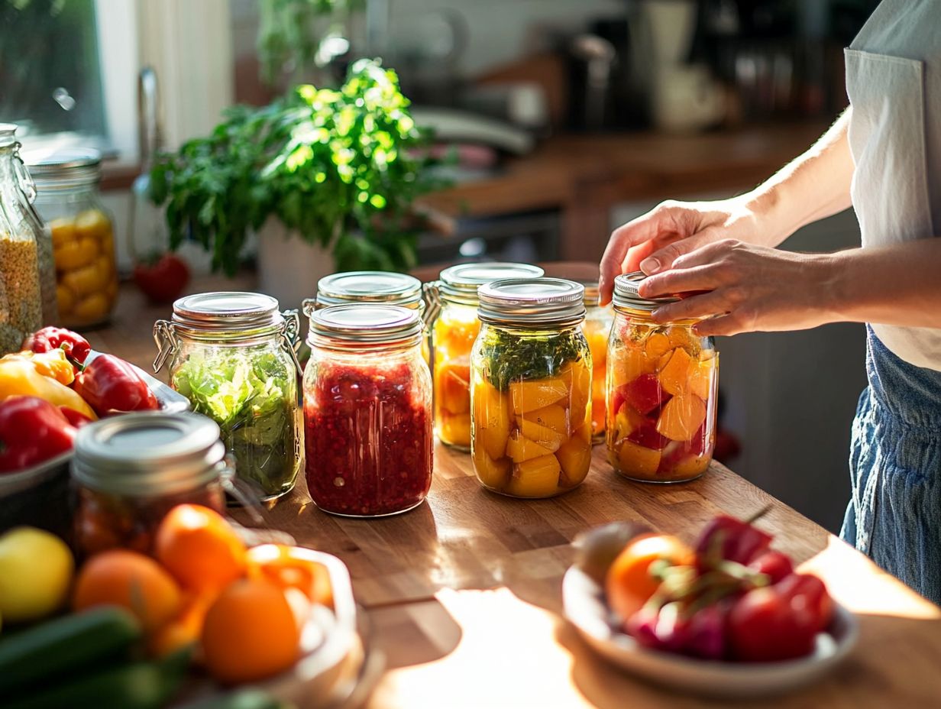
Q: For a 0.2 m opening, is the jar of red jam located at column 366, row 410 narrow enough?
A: Yes.
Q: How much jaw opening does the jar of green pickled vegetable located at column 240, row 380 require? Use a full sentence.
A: The physical width of the jar of green pickled vegetable located at column 240, row 380 comes out to 0.09 m.
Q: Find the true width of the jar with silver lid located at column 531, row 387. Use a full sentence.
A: The span of the jar with silver lid located at column 531, row 387 from edge to edge is 0.09 m.
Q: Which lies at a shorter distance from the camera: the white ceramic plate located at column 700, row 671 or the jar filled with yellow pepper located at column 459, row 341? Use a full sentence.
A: When the white ceramic plate located at column 700, row 671 and the jar filled with yellow pepper located at column 459, row 341 are compared by distance to the camera, the closer is the white ceramic plate.
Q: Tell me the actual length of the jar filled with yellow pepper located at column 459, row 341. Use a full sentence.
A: Measured end to end, the jar filled with yellow pepper located at column 459, row 341 is approximately 0.16 m.
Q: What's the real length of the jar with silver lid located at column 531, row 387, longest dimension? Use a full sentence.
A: Taking its longest dimension, the jar with silver lid located at column 531, row 387 measures about 0.17 m.
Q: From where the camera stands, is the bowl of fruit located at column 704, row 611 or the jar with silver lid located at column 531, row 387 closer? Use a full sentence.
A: Of the two, the bowl of fruit located at column 704, row 611 and the jar with silver lid located at column 531, row 387, the one nearest the camera is the bowl of fruit.
